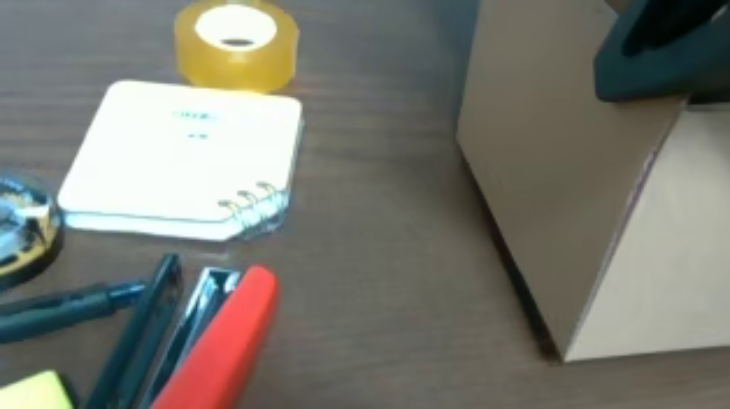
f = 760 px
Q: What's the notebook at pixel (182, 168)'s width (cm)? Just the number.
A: 8.0
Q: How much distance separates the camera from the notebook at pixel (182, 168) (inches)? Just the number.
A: 11.3
